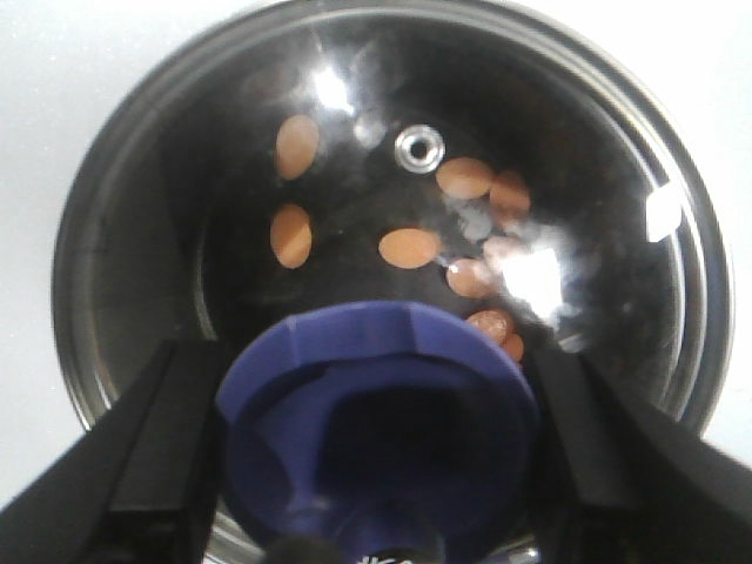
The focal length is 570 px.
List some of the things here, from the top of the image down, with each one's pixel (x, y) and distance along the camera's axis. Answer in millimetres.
1. orange bean: [297, 142], 234 mm
2. shiny metal bowl: [260, 175], 237 mm
3. orange bean: [465, 178], 241 mm
4. orange bean: [510, 202], 242 mm
5. orange bean: [291, 235], 241 mm
6. orange bean: [404, 248], 244 mm
7. orange bean: [497, 250], 246 mm
8. orange bean: [468, 277], 248 mm
9. orange bean: [496, 323], 250 mm
10. orange bean: [514, 344], 252 mm

